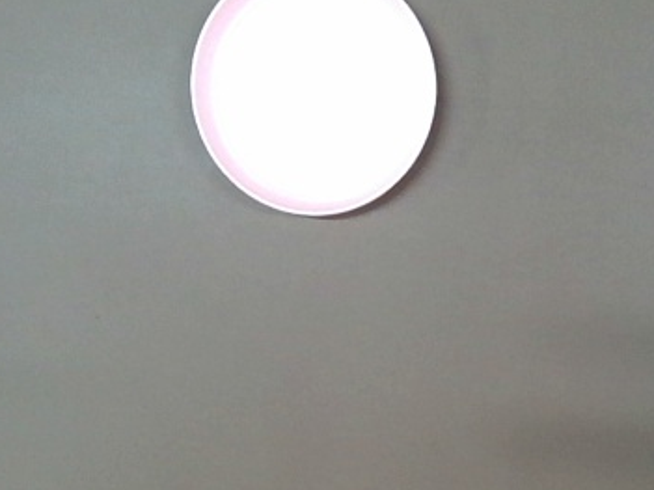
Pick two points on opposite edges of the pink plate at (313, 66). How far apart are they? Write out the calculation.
Actual size ≈ 19.8 cm
Edges: (190, 86), (435, 86)
Apparent size = 435 - 190 = 245 px
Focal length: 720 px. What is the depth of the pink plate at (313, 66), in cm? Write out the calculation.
Distance from the camera = focal length × actual size / apparent size = 720 × 19.8 / 245 = 58.2 cm
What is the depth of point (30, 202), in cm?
62.7
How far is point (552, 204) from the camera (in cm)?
61.0
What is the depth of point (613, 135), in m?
0.598
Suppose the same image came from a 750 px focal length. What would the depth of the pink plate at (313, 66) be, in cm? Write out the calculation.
Distance from the camera = focal length × actual size / apparent size = 750 × 19.8 / 245 = 60.6 cm
